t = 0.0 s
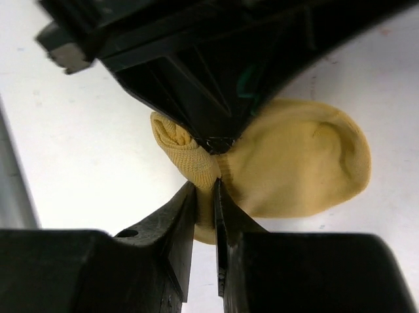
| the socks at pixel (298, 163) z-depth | 14.2 cm. |
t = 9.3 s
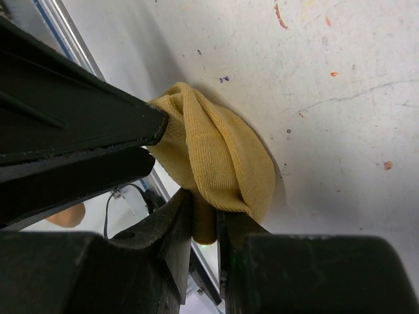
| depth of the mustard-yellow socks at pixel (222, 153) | 10.2 cm. |
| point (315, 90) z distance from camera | 7.2 cm. |
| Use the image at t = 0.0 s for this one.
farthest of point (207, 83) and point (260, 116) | Point (260, 116). |
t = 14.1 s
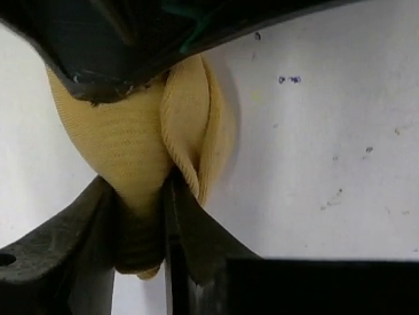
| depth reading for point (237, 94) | 13.8 cm. |
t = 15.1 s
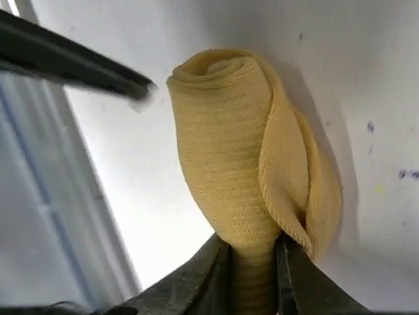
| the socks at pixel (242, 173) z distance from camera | 11.2 cm. |
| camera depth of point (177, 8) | 14.9 cm. |
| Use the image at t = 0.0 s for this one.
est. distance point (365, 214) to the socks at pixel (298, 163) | 5.3 cm. |
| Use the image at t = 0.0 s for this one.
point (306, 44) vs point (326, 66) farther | Point (326, 66). |
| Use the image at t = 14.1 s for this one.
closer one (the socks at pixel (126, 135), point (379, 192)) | The socks at pixel (126, 135). |
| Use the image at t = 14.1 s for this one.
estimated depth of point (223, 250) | 8.3 cm. |
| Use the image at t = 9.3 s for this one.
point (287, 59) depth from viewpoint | 7.4 cm. |
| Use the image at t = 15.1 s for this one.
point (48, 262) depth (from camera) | 36.4 cm. |
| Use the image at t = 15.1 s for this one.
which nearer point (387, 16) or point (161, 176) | Point (387, 16). |
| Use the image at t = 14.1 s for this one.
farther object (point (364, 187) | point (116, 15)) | Point (364, 187). |
